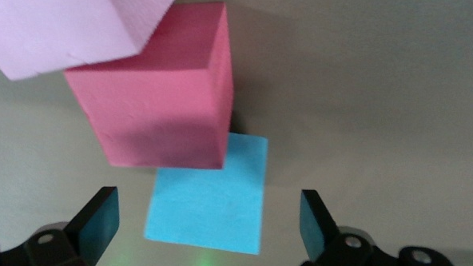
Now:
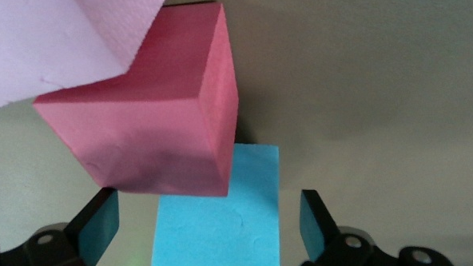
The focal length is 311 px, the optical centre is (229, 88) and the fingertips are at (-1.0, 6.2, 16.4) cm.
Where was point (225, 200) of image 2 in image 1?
[216, 181]
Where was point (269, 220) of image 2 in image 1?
[253, 203]
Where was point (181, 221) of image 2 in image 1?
[174, 196]
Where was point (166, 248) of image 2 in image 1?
[159, 219]
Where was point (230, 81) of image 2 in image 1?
[228, 71]
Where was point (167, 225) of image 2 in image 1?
[161, 198]
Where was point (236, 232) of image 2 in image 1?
[222, 211]
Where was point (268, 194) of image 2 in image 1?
[254, 179]
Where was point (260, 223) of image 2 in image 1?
[245, 204]
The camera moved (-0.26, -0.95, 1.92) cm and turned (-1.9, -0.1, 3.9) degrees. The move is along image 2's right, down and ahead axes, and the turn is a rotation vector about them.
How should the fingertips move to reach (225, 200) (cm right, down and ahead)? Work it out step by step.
Same point in image 1: (216, 181)
Lens distortion: small
With the camera's turn undone = (216, 181) rotated by (1.9, 0.1, -3.9) degrees = (223, 171)
Disparity in y = 171 − 200 = -29 px
Pixels from centre = 171 − 88 = 83 px
Depth = (focal length × move down − pixels from centre × move ahead) ÷ disparity = (311 × (-0.95) − 83 × 1.92) ÷ (-29) = (-295.45 − 159.36) ÷ (-29) = -454.81 ÷ (-29) = 15.7 cm
Right of the camera = (x − centre x) × depth ÷ focal length = (225 − 229) × 15.7 ÷ 311 = -0.2 cm
Down from the camera = (y − centre y) × depth ÷ focal length = (200 − 88) × 15.7 ÷ 311 = 5.7 cm
From the fingertips = (right, down, depth) − fingertips = (-0.2, 5.7, 15.7) − (-1.0, 6.2, 16.4) = (0.8, -0.5, -0.7) cm
If I closed now, would that point be between the fingertips? yes
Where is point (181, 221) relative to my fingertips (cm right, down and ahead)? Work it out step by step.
Same point in image 1: (174, 196)
Lens distortion: small
With the camera's turn undone = (174, 196) rotated by (1.9, 0.1, -3.9) degrees = (182, 188)
Disparity in y = 188 − 221 = -33 px
Pixels from centre = 188 − 88 = 100 px
Depth = (focal length × move down − pixels from centre × move ahead) ÷ disparity = (311 × (-0.95) − 100 × 1.92) ÷ (-33) = (-295.45 − 192) ÷ (-33) = -487.45 ÷ (-33) = 14.8 cm
Right of the camera = (x − centre x) × depth ÷ focal length = (181 − 229) × 14.8 ÷ 311 = -2.3 cm
Down from the camera = (y − centre y) × depth ÷ focal length = (221 − 88) × 14.8 ÷ 311 = 6.3 cm
From the fingertips = (right, down, depth) − fingertips = (-2.3, 6.3, 14.8) − (-1.0, 6.2, 16.4) = (-1.3, 0.1, -1.6) cm
If I closed now, would that point be between the fingertips? yes
